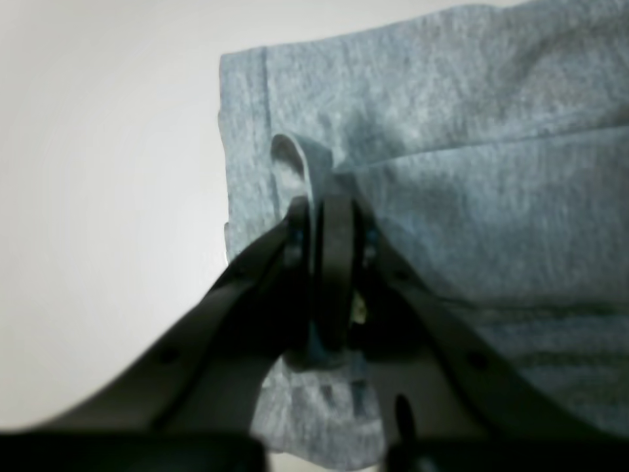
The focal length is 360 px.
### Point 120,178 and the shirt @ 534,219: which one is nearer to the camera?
The shirt @ 534,219.

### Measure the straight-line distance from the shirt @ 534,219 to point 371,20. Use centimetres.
10.6 centimetres.

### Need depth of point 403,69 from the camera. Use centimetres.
14.8 centimetres.

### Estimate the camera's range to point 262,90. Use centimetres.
16.5 centimetres.

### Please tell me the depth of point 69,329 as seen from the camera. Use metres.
0.207 metres.

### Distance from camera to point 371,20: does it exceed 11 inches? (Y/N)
N.

